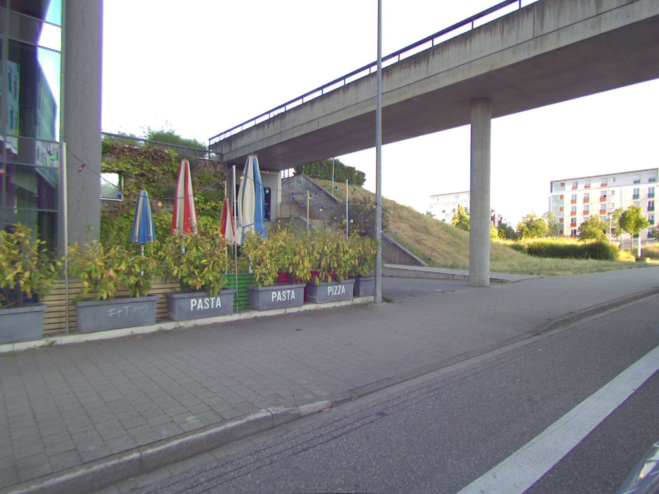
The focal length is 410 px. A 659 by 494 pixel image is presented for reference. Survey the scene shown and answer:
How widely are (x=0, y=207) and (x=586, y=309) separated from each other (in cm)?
1514

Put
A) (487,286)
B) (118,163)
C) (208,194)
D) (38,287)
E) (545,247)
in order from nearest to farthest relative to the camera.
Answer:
(38,287)
(487,286)
(118,163)
(208,194)
(545,247)

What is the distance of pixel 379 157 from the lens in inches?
349

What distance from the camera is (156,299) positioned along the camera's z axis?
6.59m

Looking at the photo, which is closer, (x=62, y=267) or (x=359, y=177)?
(x=62, y=267)

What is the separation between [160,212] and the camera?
766 inches

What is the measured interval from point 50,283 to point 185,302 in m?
1.77

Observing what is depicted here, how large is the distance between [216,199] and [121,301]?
53.0 ft

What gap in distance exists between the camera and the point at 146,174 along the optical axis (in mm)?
19023

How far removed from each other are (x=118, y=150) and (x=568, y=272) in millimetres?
19939

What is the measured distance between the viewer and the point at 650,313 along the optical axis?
27.4ft

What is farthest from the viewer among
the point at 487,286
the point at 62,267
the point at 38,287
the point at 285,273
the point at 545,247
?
the point at 545,247

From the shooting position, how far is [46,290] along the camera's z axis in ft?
17.9

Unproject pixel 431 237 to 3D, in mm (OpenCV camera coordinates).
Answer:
(6295, -565, 24900)

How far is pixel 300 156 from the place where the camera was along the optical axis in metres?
20.8

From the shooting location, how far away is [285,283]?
319 inches

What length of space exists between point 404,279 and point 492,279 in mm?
2975

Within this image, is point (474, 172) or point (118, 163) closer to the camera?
point (474, 172)

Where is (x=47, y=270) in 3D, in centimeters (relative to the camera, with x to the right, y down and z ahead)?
(-364, 29, 538)

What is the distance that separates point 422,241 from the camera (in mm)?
23228

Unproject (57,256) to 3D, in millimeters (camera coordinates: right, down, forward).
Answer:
(-3466, 113, 5300)

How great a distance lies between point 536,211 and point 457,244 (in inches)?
2061
